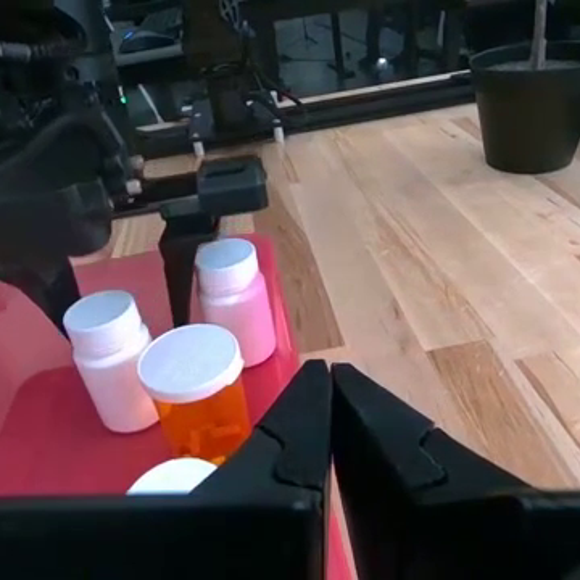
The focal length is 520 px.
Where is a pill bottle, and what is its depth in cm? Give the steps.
Location: (189, 364)
Opposite edges: (158, 412), (241, 377)
Span in the image = √((241 - 158)² + (412 - 377)²) = 90 px
Physical span ≈ 4.0 cm
Depth = focal length × physical span / span in the image = 520 × 4.0 / 90 = 23.1 cm
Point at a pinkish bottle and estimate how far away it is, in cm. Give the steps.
Location: (232, 284)
Opposite edges: (204, 310), (268, 295)
Span in the image = √((268 - 204)² + (310 - 295)²) = 66 px
Physical span ≈ 3.8 cm
Depth = focal length × physical span / span in the image = 520 × 3.8 / 66 = 29.9 cm
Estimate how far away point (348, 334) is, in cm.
33.7
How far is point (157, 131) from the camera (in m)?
0.767
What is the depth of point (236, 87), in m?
0.679
